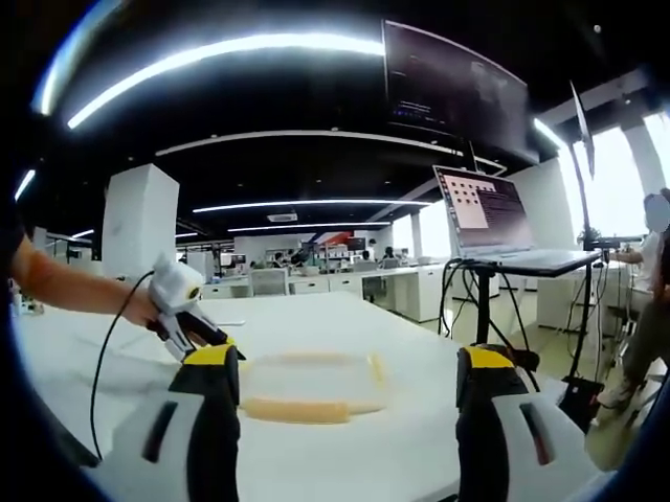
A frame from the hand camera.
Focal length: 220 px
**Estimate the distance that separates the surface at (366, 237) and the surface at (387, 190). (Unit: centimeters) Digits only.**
128

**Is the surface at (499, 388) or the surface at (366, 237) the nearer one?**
surface at (499, 388)

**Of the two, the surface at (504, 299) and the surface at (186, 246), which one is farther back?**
surface at (186, 246)

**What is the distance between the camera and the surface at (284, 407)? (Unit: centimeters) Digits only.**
19

